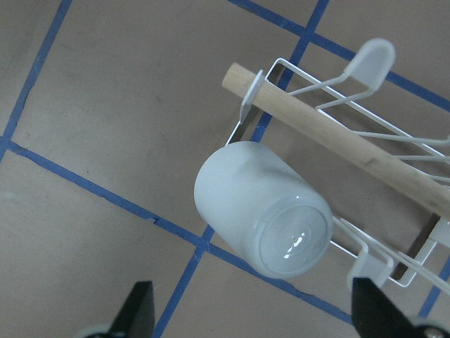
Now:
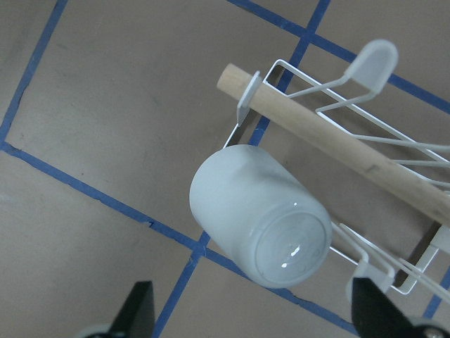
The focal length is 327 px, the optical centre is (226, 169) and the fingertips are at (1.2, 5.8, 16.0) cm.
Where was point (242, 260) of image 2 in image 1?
[246, 251]
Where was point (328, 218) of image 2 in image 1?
[329, 211]
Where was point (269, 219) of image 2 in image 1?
[272, 212]
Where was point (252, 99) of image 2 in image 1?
[256, 97]
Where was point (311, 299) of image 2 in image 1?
[312, 292]
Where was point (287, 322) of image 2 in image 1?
[289, 316]
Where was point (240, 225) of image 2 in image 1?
[244, 219]
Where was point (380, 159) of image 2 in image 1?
[379, 153]
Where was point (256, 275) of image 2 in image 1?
[261, 266]
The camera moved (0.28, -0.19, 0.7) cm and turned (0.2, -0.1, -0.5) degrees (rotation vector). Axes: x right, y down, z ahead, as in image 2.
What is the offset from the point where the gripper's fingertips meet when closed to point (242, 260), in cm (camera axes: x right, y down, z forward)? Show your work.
Same point in image 1: (246, 251)
Lens distortion: small
Without the rotation = (246, 251) rotated by (-0.2, 0.1, 0.5) degrees = (246, 252)
Shift in y = 252 − 260 = -8 px, too small to triangulate
Depth by eye ≈ 17.9 cm
Right of the camera = (x − centre x) × depth / focal length = (242 − 226) × 17.9 / 327 = 0.9 cm
Down from the camera = (y − centre y) × depth / focal length = (260 − 169) × 17.9 / 327 = 5.0 cm
From the fingertips = (right, down, depth) − fingertips = (0.9, 5.0, 17.9) − (1.2, 5.8, 16.0) = (-0.3, -0.8, 1.9) cm
Would closing now pinch that exact spot? no
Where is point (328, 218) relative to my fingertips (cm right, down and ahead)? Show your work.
Same point in image 1: (329, 211)
Lens distortion: small
Without the rotation = (329, 211) rotated by (-0.2, 0.1, 0.5) degrees = (329, 213)
Shift in y = 213 − 218 = -5 px, too small to triangulate
Depth by eye ≈ 18.5 cm
Right of the camera = (x − centre x) × depth / focal length = (328 − 226) × 18.5 / 327 = 5.8 cm
Down from the camera = (y − centre y) × depth / focal length = (218 − 169) × 18.5 / 327 = 2.8 cm
From the fingertips = (right, down, depth) − fingertips = (5.8, 2.8, 18.5) − (1.2, 5.8, 16.0) = (4.6, -3.0, 2.5) cm
Would closing now pinch that exact spot? no
